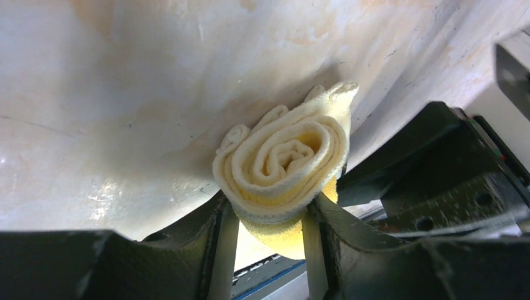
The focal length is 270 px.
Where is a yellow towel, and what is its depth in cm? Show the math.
Position in the image: (279, 162)
Endpoints: (221, 146), (338, 174)
Size in pixels = √((338 - 221)² + (174 - 146)²) = 120 px
Actual size ≈ 5.5 cm
Depth = focal length × actual size / size in pixels = 270 × 5.5 / 120 = 12.4 cm
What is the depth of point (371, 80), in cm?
17.4
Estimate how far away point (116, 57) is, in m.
0.074
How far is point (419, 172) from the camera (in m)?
0.186
